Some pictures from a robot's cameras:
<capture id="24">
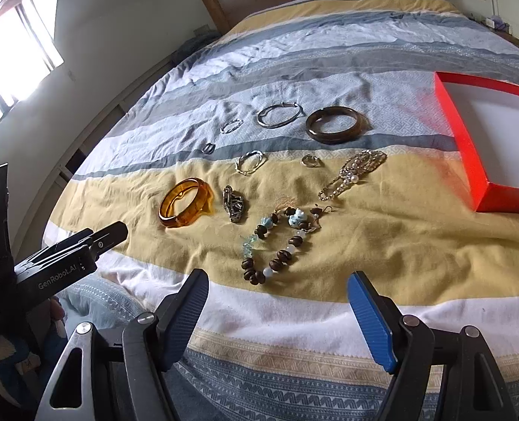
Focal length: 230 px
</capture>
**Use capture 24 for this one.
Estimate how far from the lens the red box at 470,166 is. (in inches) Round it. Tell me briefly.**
5 inches.

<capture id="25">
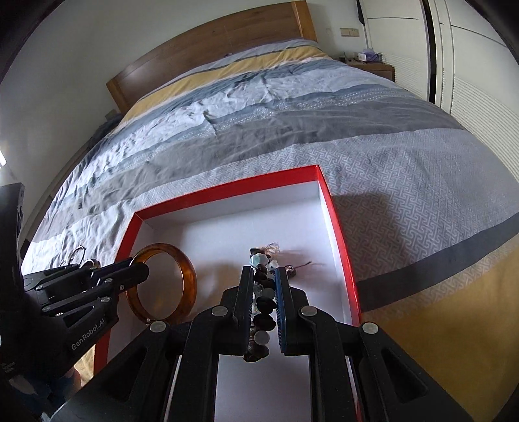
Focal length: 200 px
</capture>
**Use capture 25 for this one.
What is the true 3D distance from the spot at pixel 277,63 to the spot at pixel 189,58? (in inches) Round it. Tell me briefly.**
Approximately 32 inches.

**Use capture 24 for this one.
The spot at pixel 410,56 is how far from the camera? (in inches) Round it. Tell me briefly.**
Somewhere near 12 inches.

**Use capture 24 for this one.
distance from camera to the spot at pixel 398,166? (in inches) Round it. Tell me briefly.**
Close to 8 inches.

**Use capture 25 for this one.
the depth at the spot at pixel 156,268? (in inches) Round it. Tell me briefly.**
Roughly 7 inches.

